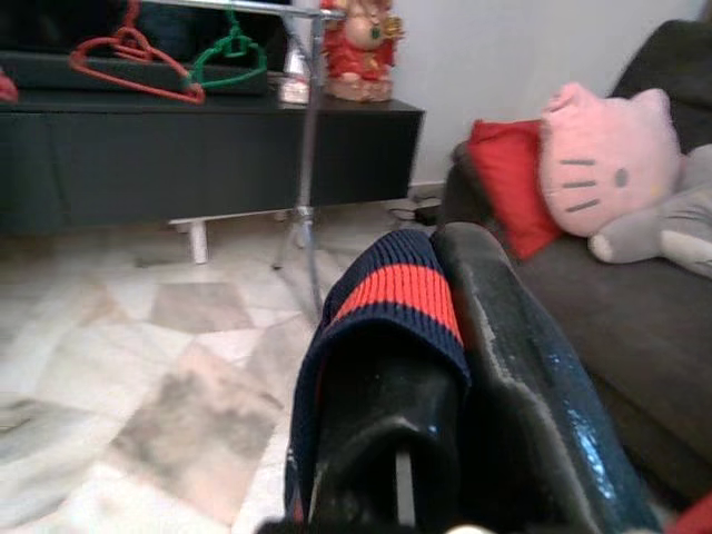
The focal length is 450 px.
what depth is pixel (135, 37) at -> Approximately 114.2cm.
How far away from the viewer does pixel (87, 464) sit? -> Approximately 87.2cm.
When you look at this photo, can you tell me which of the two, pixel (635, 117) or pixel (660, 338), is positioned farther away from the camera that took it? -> That would be pixel (635, 117).
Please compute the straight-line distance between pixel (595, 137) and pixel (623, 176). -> Straight line: 10.5cm.
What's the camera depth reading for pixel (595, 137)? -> 96.8cm, roughly.
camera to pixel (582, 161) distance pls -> Approximately 96.4cm.
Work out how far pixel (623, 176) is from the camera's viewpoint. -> About 97.4cm from the camera.
